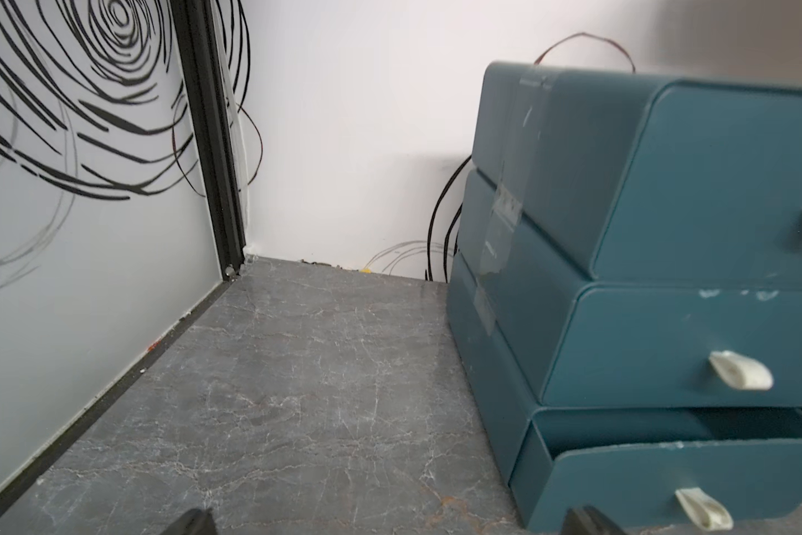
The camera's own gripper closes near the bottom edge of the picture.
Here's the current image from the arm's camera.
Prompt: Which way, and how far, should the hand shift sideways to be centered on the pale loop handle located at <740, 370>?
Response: right: 17.3 centimeters

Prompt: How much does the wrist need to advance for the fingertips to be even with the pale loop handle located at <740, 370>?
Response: 8.8 centimeters

